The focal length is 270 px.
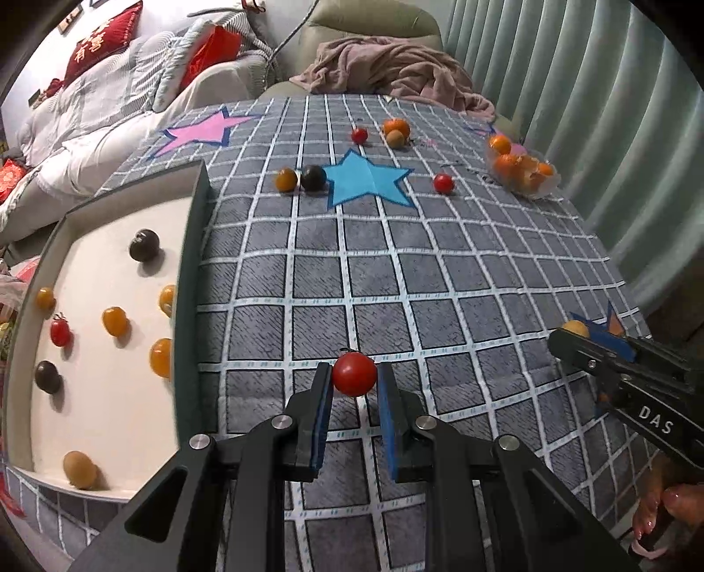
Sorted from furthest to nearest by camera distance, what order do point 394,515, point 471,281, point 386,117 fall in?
point 386,117, point 471,281, point 394,515

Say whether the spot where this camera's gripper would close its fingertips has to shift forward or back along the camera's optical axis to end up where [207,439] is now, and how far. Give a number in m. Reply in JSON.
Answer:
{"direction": "back", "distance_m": 0.064}

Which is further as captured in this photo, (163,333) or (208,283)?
(208,283)

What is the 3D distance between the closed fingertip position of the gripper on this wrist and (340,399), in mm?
24

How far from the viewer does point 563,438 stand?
0.430ft

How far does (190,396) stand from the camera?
0.115 m

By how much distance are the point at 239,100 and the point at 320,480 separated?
1001mm

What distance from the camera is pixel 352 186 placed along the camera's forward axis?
0.258 metres

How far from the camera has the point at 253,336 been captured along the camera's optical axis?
0.515 ft

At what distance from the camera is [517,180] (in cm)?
28.7

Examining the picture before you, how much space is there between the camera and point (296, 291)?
0.587 feet

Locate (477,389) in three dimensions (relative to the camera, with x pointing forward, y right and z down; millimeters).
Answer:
(152, 76, 55)

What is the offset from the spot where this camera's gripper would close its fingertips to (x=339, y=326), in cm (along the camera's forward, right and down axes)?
(3.8, -0.9, -1.9)

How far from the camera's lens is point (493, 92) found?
85.3 cm

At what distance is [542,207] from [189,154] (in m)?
0.508

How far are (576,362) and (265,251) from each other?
0.750ft

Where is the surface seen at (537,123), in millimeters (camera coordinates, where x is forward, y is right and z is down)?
(656, 660, -640)

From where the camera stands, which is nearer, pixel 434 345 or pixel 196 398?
pixel 196 398

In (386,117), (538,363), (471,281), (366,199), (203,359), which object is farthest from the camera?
(386,117)

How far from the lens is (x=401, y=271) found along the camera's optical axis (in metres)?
0.199

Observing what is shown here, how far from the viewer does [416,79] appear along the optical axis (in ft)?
2.276

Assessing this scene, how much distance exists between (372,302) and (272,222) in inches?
4.40

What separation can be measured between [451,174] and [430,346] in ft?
0.810

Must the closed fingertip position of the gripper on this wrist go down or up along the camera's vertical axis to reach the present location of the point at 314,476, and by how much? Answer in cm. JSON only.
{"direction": "down", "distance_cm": 1.7}

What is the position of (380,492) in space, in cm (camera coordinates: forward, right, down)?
(11.5, 1.3, 9.9)

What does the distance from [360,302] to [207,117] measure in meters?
0.525

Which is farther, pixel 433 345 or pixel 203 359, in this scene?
pixel 433 345
